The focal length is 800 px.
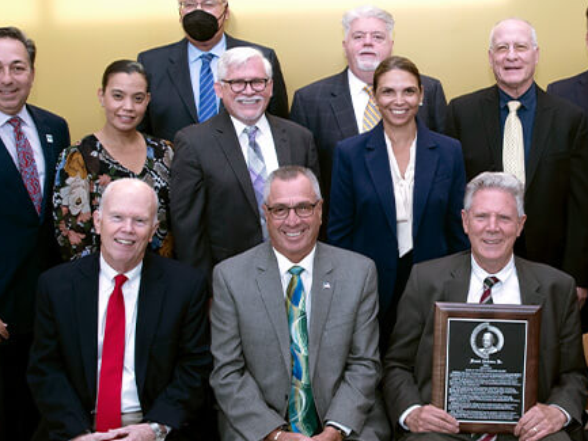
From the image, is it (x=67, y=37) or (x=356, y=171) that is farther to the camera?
(x=67, y=37)

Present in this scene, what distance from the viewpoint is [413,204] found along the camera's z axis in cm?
345

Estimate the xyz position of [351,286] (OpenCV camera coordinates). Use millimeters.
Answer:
(217, 252, 3042)

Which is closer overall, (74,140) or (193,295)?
(193,295)

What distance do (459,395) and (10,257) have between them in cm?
193

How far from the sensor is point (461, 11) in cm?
479

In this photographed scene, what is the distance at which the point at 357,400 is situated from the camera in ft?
9.73

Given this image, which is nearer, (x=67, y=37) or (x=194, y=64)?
(x=194, y=64)

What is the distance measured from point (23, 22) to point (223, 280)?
279cm

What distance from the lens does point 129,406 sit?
3.08m

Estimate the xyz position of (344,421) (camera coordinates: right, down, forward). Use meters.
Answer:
(0.18, 0.73, 2.92)

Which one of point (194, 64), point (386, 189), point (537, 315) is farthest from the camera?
point (194, 64)

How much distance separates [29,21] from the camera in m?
5.05

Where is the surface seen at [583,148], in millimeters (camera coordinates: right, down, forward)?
(1348, -337, 3651)

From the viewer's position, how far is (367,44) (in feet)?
12.9

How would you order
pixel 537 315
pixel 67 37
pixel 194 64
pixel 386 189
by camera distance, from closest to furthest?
pixel 537 315
pixel 386 189
pixel 194 64
pixel 67 37

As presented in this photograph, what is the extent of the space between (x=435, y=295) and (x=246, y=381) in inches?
30.6

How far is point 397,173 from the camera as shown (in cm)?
348

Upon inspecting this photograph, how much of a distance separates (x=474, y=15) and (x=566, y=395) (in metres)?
2.65

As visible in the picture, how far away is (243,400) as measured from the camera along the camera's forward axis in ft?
9.71

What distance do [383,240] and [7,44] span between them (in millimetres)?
1768

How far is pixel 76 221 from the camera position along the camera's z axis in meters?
3.48

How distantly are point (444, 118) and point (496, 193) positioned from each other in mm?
1043
